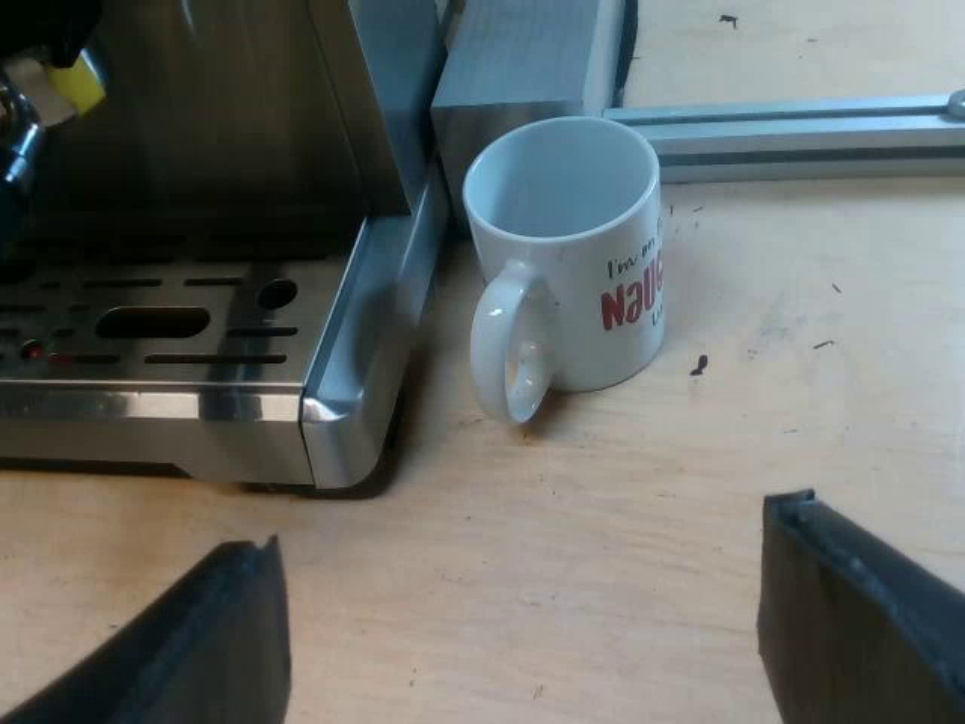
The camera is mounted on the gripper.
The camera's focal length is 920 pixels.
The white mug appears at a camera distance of three hundred sixty-two millimetres.
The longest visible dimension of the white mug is one hundred twenty-one millimetres.
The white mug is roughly seventy-eight millimetres across.
